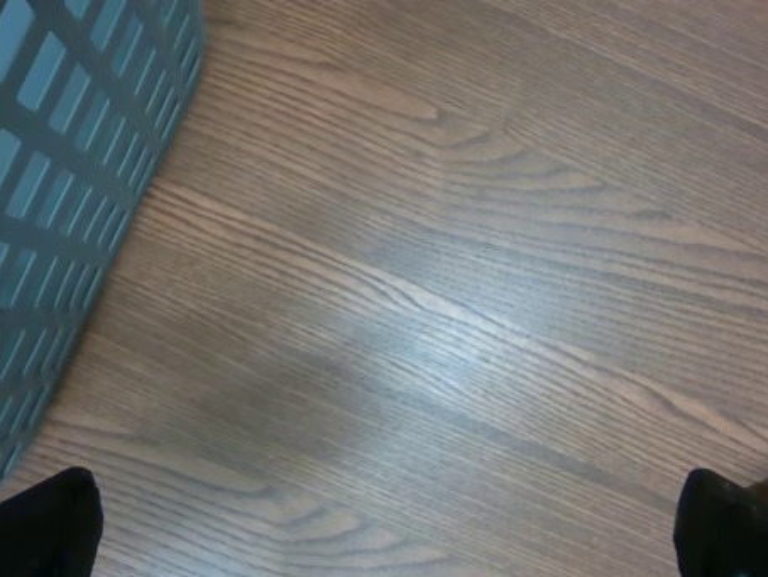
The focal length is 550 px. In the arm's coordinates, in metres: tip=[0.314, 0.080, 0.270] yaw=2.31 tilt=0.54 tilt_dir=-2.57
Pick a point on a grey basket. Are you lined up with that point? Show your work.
Grey basket: at (14, 98)
Going straight down, the gripper lands at: (335, 387)
Offset right in the picture ~ -0.112 m
Offset up in the picture ~ 0.106 m
Picture right, in the arm's axes = (cos(yaw), sin(yaw)) = (cos(2.31), sin(2.31)) = (-0.674, 0.739)
Picture up, in the arm's axes = (-sin(yaw), cos(yaw)) = (-0.739, -0.674)
Move = offset right * picture right + offset up * picture up = -0.112 * (-0.674, 0.739) + 0.106 * (-0.739, -0.674) = (-0.003, -0.154) m
Goal = tip + move = (0.314, 0.080) + (-0.003, -0.154) = (0.311, -0.074) m
Length of the move = sqrt((-0.003)**2 + (-0.154)**2) = 0.154 m
Lined up (within 0.02 m)? 0.154 >= 0.02, so no
